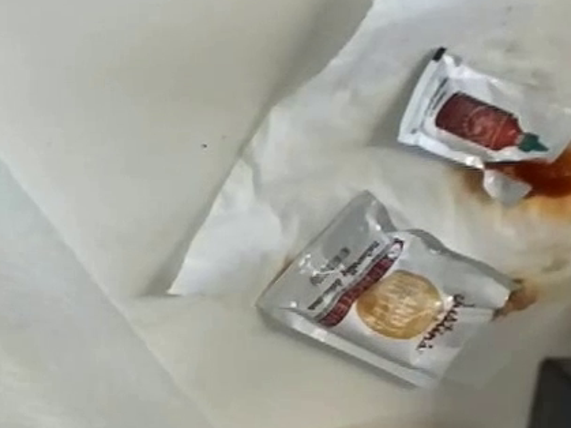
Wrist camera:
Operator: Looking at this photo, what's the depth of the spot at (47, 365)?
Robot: 17.2 in
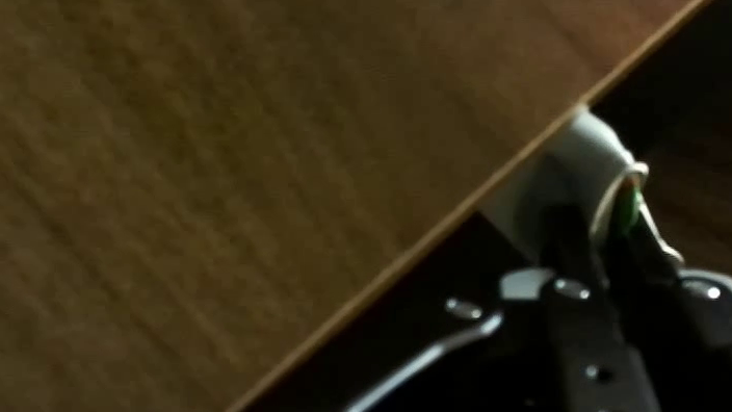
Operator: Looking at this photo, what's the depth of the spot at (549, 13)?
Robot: 4.8 in
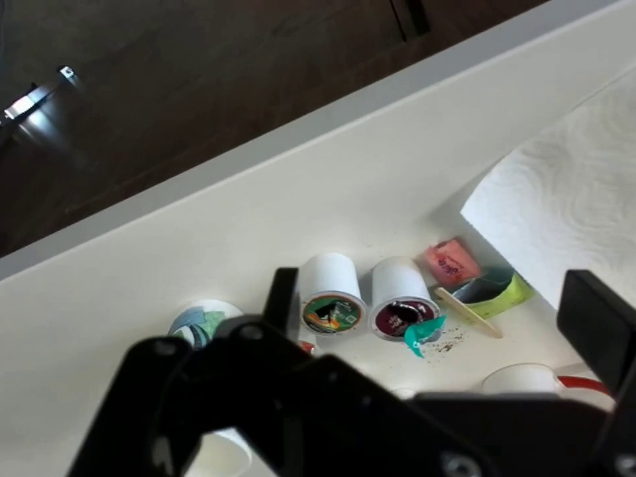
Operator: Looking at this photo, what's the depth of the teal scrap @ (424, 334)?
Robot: 13.3 in
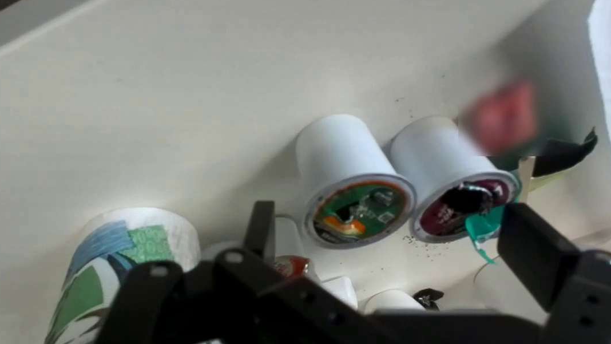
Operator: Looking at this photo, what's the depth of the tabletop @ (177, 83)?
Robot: 6.3 in
